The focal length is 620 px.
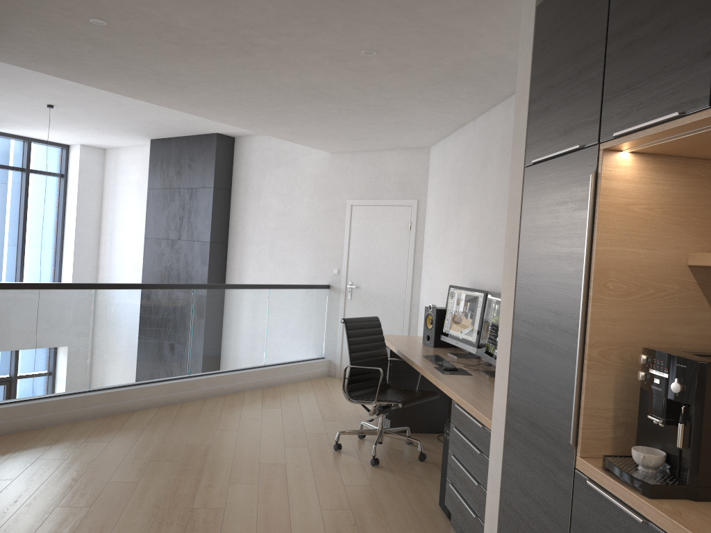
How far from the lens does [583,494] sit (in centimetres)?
201

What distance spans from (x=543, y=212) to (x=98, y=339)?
4011 mm

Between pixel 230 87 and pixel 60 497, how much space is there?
3051mm

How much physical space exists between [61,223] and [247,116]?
19.9ft

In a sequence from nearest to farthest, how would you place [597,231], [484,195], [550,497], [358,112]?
[597,231] → [550,497] → [484,195] → [358,112]

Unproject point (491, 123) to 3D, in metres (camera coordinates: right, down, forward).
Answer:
(1.07, -1.12, 4.82)

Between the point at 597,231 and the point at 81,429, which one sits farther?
the point at 81,429

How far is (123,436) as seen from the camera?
4620 millimetres

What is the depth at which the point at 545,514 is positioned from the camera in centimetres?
226

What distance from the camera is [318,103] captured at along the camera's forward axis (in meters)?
5.07

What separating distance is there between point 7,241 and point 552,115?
9.69 metres

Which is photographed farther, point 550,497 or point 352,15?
point 352,15

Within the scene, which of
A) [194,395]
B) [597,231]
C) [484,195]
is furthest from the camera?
[194,395]

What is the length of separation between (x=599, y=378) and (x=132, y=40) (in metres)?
3.31

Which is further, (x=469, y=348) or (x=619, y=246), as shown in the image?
(x=469, y=348)

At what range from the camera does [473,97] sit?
14.9ft

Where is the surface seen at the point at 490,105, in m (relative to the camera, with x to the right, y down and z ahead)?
(1.04, -1.24, 4.74)

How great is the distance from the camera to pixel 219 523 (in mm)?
3268

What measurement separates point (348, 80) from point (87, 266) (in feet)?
25.0

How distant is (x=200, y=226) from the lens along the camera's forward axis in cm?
845

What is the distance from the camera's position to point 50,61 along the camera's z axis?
4.38 m

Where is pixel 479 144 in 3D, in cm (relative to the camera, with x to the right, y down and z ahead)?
(102, -101, 508)

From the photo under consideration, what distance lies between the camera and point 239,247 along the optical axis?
844cm
